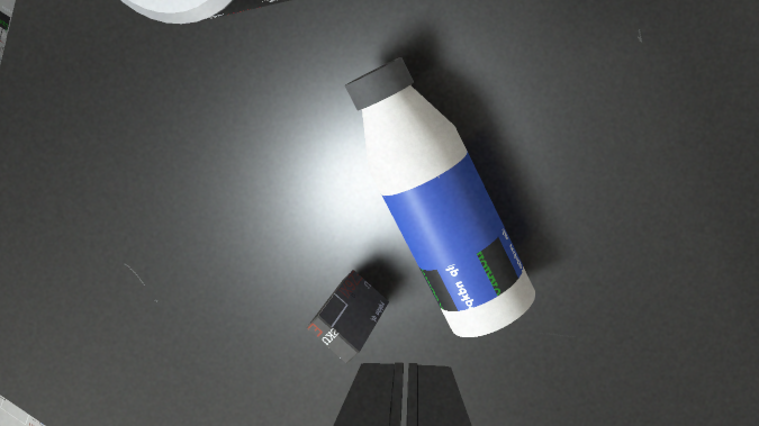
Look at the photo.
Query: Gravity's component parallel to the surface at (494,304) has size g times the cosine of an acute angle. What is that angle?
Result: 64 deg.
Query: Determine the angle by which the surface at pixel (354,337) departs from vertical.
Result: 1 deg.
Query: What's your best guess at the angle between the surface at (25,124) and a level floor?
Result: 0 deg.
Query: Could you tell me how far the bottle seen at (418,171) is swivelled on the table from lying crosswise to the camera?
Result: 61 deg.
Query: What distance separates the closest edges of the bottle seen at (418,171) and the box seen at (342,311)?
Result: 4 centimeters.
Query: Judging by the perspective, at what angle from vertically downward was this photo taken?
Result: 30 deg.
